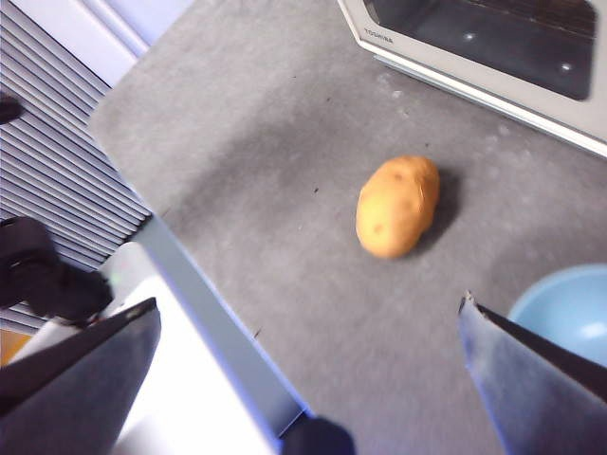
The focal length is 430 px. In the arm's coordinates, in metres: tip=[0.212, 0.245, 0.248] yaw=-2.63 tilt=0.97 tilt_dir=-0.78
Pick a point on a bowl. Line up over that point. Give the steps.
Bowl: at (570, 308)
Going straight down, the gripper lands at: (428, 414)
Error right in the image: about 0.107 m
Error up in the image: about 0.057 m
Image right, in the arm's axes = (cos(yaw), sin(yaw)) = (cos(-2.63), sin(-2.63)) = (-0.872, -0.490)
Image up, in the arm's axes = (-sin(yaw), cos(yaw)) = (0.490, -0.872)
Move = error right * image right + error up * image up = 0.107 * (-0.872, -0.490) + 0.057 * (0.490, -0.872) = (-0.065, -0.102) m
Target = tip + move = (0.212, 0.245) + (-0.065, -0.102) = (0.147, 0.143) m
Distance to move = sqrt((-0.065)^2 + (-0.102)^2) = 0.121 m
Lined up before moving (within 0.02 m)? 0.121 >= 0.02, so no
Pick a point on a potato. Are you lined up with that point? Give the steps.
Potato: at (398, 205)
Going straight down, the gripper lands at: (428, 414)
Error right in the image: about 0.006 m (measured in the arm's xy plane; from this camera angle, the point appears left of the landing spot)
Error up in the image: about 0.150 m
Image right, in the arm's axes = (cos(yaw), sin(yaw)) = (cos(-2.63), sin(-2.63)) = (-0.872, -0.490)
Image up, in the arm's axes = (-sin(yaw), cos(yaw)) = (0.490, -0.872)
Move = error right * image right + error up * image up = 0.006 * (-0.872, -0.490) + 0.150 * (0.490, -0.872) = (0.068, -0.134) m
Target = tip + move = (0.212, 0.245) + (0.068, -0.134) = (0.280, 0.111) m
Distance to move = sqrt(0.068^2 + (-0.134)^2) = 0.150 m
Lined up (within 0.02 m)? 0.150 >= 0.02, so no
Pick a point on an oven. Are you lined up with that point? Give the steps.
Oven: at (494, 38)
Going straight down, the gripper lands at: (428, 414)
Error right in the image: about 0.099 m
Error up in the image: about 0.239 m
Image right, in the arm's axes = (cos(yaw), sin(yaw)) = (cos(-2.63), sin(-2.63)) = (-0.872, -0.490)
Image up, in the arm's axes = (-sin(yaw), cos(yaw)) = (0.490, -0.872)
Move = error right * image right + error up * image up = 0.099 * (-0.872, -0.490) + 0.239 * (0.490, -0.872) = (0.031, -0.257) m
Target = tip + move = (0.212, 0.245) + (0.031, -0.257) = (0.243, -0.012) m
Distance to move = sqrt(0.031^2 + (-0.257)^2) = 0.259 m
Lined up (within 0.02 m)? 0.259 >= 0.02, so no
